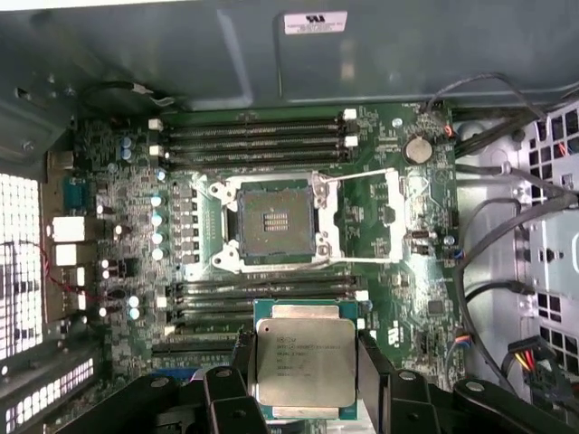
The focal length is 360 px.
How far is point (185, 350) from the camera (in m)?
0.276
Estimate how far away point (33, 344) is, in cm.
23.6
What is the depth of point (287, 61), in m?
0.216
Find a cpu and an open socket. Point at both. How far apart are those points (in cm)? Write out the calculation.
Cpu: pixel (305, 363), depth ≈ 15.1 cm
Open socket: pixel (276, 221), depth ≈ 28.1 cm
Offset in the image plane ≈ 6.2 cm
Depth offset = 28.1 − 15.1 = 13.0 cm
Straight-line distance = √(offset in the image plane² + depth offset²) = √(6.2² + 13.0²) = 14.4 cm
